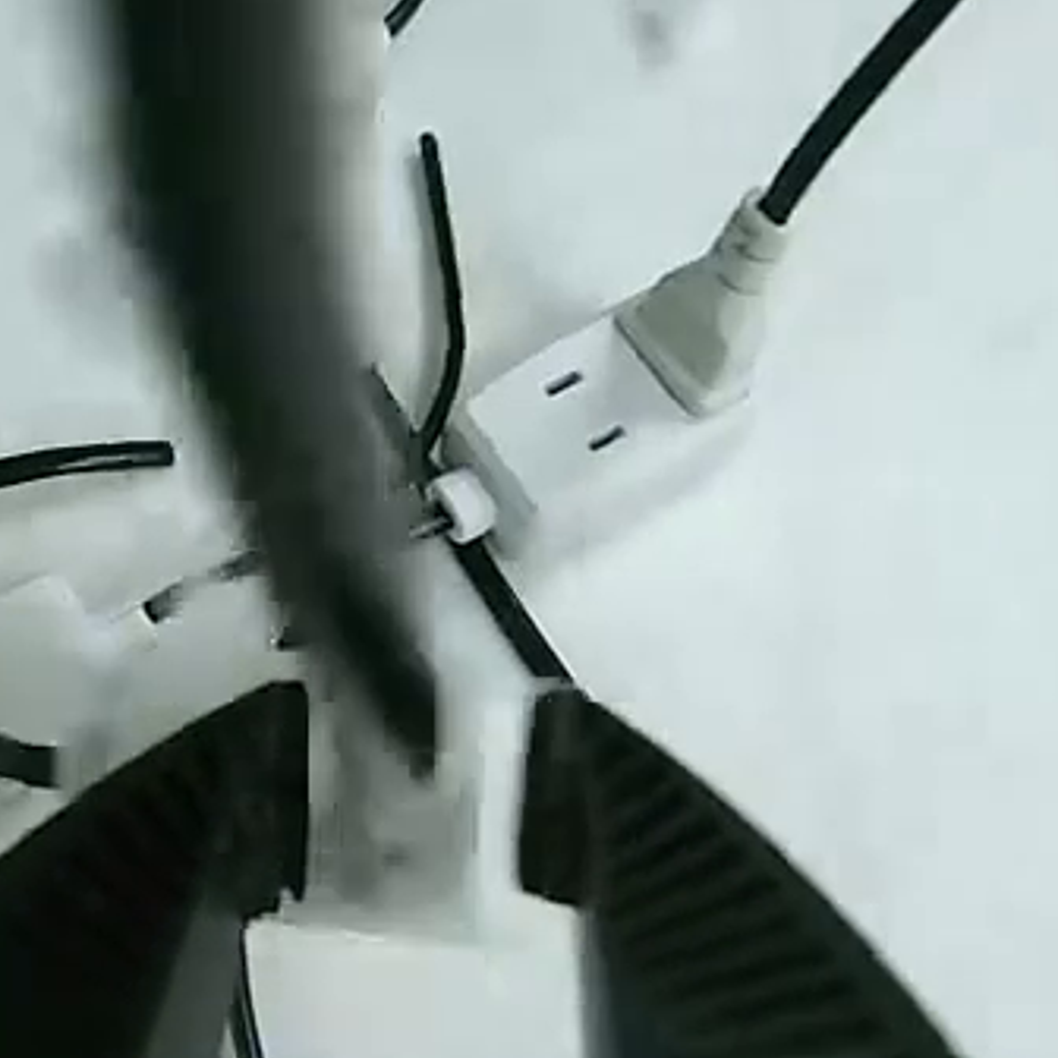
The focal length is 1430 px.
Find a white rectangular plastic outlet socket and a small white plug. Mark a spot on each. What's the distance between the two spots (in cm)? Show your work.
White rectangular plastic outlet socket: pixel (577, 439), depth ≈ 23.0 cm
Small white plug: pixel (694, 322), depth ≈ 22.2 cm
Offset across the image ≈ 2.4 cm
Depth offset = 23.0 − 22.2 = 0.8 cm
Straight-line distance = √(offset across the image² + depth offset²) = √(2.4² + 0.8²) = 2.5 cm
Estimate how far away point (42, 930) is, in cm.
9.8
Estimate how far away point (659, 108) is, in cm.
28.6
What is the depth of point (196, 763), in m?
0.122
